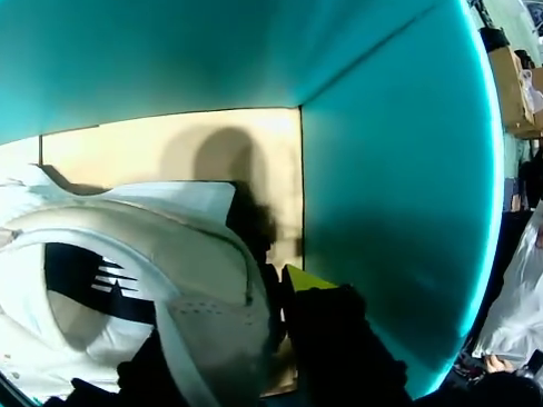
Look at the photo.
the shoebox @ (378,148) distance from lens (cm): 7.9
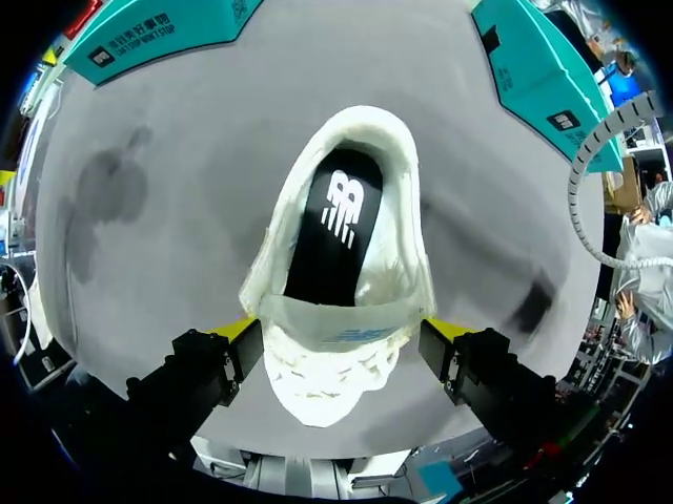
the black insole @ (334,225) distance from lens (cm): 16.9
